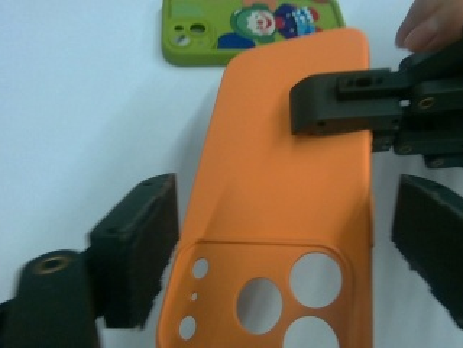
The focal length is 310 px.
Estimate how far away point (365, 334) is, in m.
0.082
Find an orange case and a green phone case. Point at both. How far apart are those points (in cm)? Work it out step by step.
Orange case: at (281, 202), depth ~ 9.8 cm
Green phone case: at (213, 28), depth ~ 24.4 cm
Gap in the image plane ~ 12.9 cm
Depth gap = 24.4 - 9.8 = 14.6 cm
Total distance = sqrt(gap in the image plane**2 + depth gap**2) = sqrt(12.9**2 + 14.6**2) = 19.5 cm
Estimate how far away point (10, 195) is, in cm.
17.7
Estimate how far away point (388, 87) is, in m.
0.103
